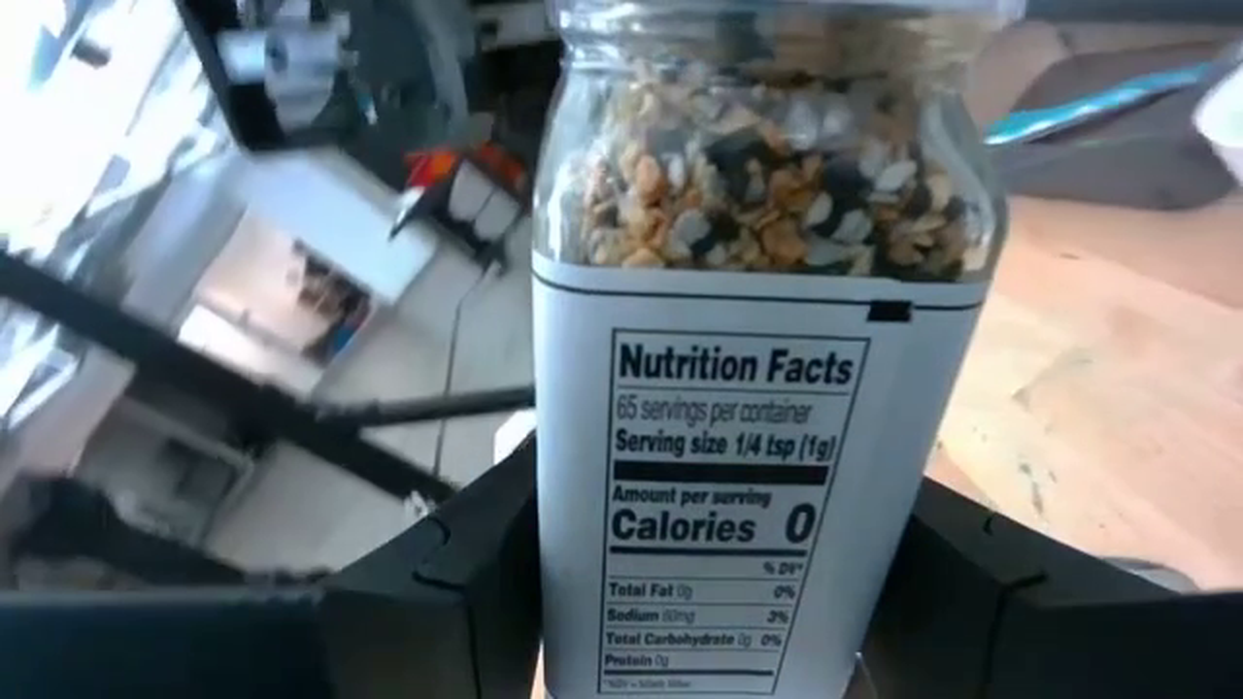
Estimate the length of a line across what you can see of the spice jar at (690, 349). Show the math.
Actual span ~ 3.9 cm
Opposite edges: (537, 349), (964, 349)
Span in pixels = 964 - 537 = 427 px
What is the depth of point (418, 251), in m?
4.727
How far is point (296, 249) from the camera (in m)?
4.487
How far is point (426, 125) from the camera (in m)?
0.180
